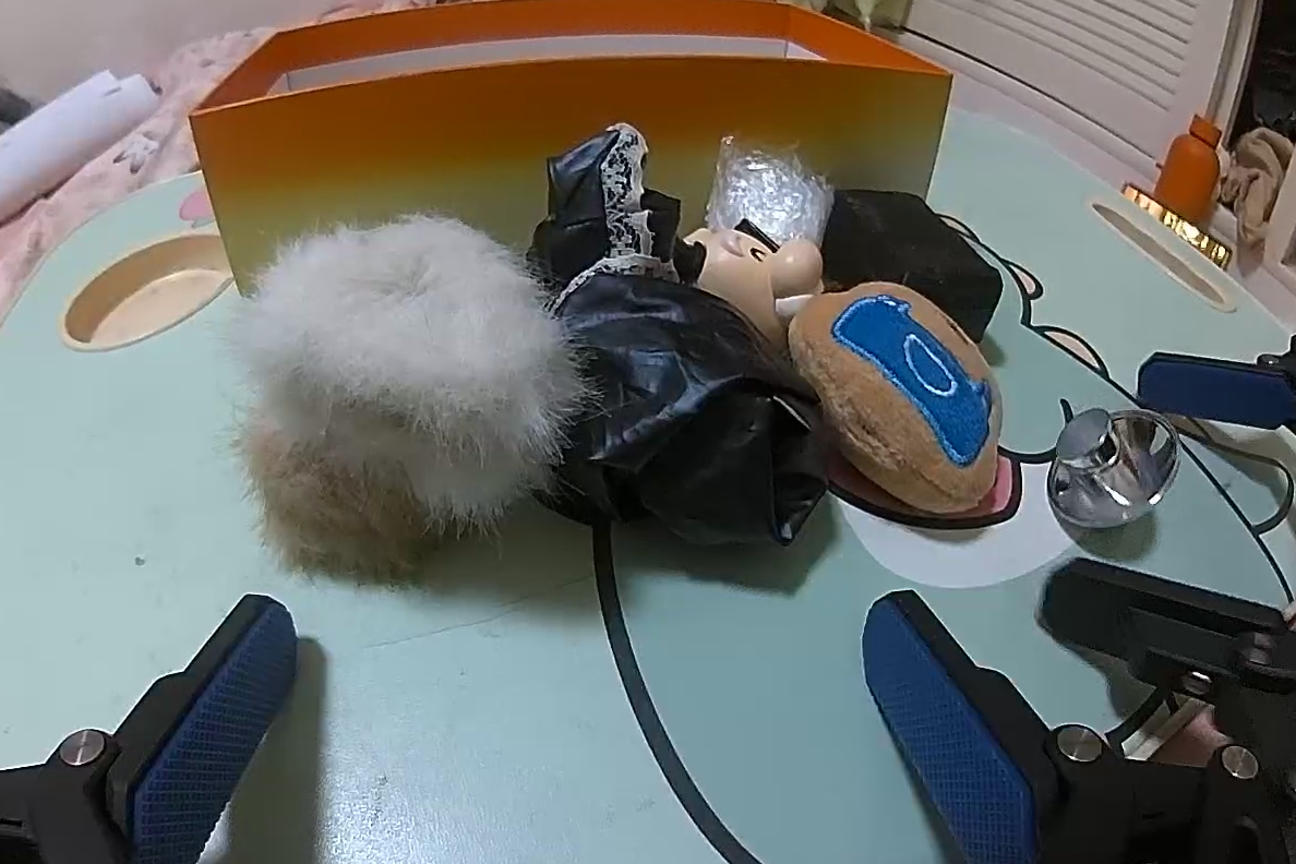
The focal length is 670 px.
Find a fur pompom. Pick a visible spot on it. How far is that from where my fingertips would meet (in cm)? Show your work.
Where the fingertips would meet: pixel (578, 582), depth ≈ 13.1 cm
Fur pompom: pixel (414, 372), depth ≈ 9.1 cm
Ahead = object depth - fingertip depth = 9.1 - 13.1 = -4.0 cm
Right of the fingertips ≈ -2.3 cm
Down from the fingertips ≈ -4.0 cm
Distance = sqrt(ahead^2 + right^2 + down^2) = sqrt((-4.0)^2 + (-2.3)^2 + (-4.0)^2) = 6.1 cm
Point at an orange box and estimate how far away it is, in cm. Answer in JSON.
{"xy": [444, 106], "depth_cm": 15.6}
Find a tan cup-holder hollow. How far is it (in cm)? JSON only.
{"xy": [171, 278], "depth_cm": 23.7}
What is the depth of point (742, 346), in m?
0.12
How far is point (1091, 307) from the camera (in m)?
0.20
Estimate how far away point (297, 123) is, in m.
0.15
